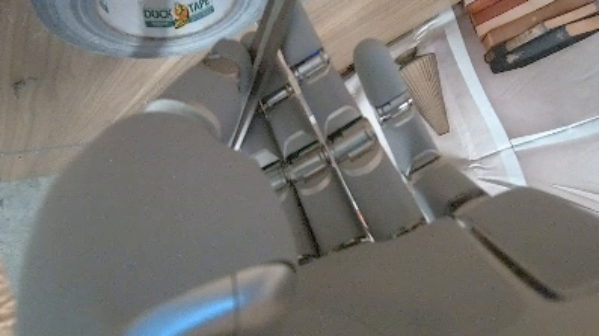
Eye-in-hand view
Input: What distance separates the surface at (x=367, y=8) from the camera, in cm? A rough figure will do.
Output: 40cm
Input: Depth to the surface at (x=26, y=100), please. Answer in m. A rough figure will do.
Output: 0.37m
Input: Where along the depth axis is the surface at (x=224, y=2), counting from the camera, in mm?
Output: 221mm
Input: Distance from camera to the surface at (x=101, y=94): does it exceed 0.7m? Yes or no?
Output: no
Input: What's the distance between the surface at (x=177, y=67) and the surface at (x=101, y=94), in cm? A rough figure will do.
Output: 10cm
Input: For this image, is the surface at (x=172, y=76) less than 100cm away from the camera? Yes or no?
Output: yes
